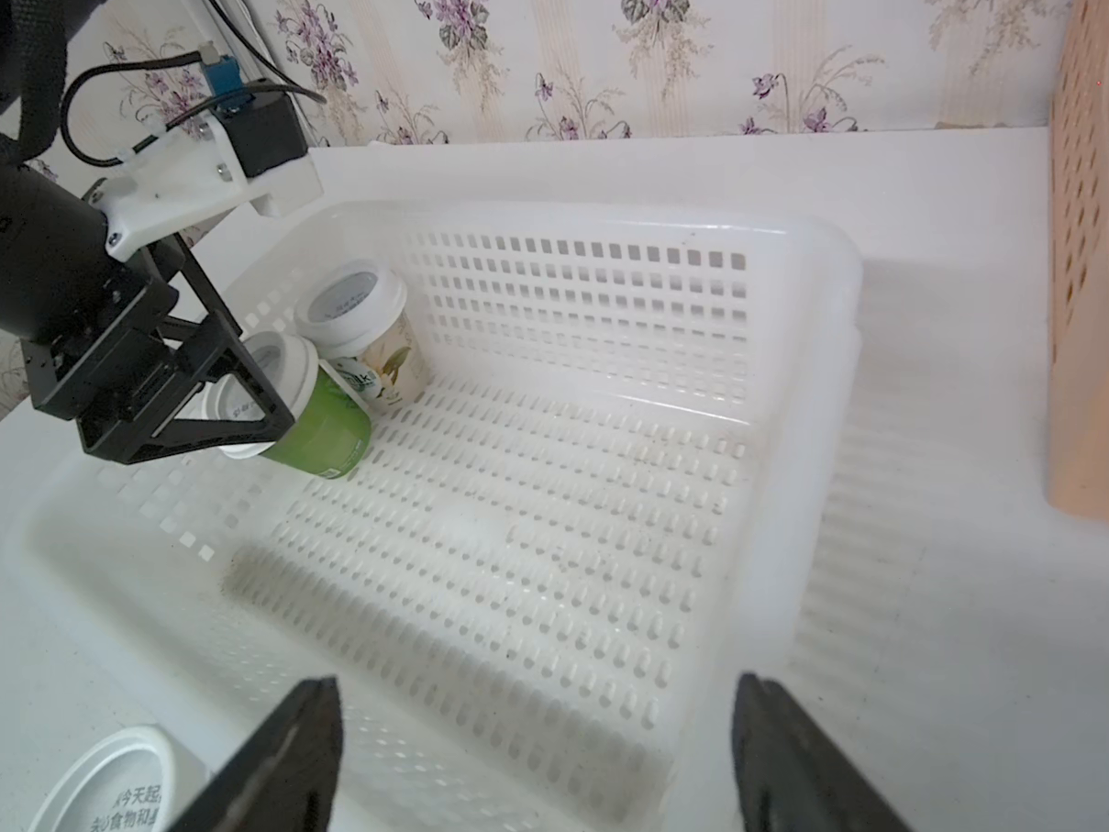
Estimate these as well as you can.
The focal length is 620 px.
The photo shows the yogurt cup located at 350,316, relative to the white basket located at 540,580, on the left.
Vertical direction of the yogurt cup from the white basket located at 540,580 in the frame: up
